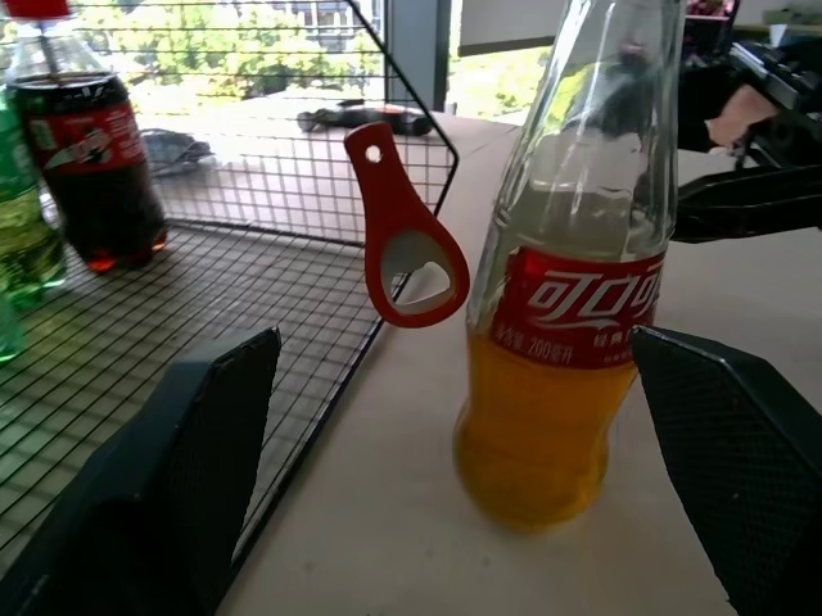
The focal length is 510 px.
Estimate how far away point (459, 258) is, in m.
0.188
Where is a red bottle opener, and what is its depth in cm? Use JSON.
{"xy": [406, 238], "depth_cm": 18.0}
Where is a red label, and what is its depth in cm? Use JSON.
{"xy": [569, 313], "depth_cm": 14.3}
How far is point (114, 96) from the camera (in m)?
0.292
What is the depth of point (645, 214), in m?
0.135
